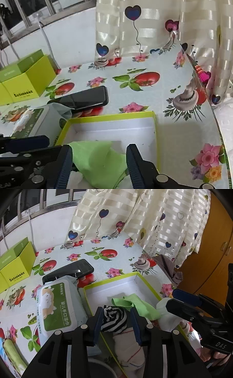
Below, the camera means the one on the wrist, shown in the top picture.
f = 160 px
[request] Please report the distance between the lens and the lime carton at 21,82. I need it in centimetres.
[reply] 43.4 cm
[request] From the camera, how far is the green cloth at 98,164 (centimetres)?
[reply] 15.8 cm
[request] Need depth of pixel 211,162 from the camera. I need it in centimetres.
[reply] 15.8 cm
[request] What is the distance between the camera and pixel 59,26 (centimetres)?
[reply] 49.9 cm
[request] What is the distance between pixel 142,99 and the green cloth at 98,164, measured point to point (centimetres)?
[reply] 19.5 cm
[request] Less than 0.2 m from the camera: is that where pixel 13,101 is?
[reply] no
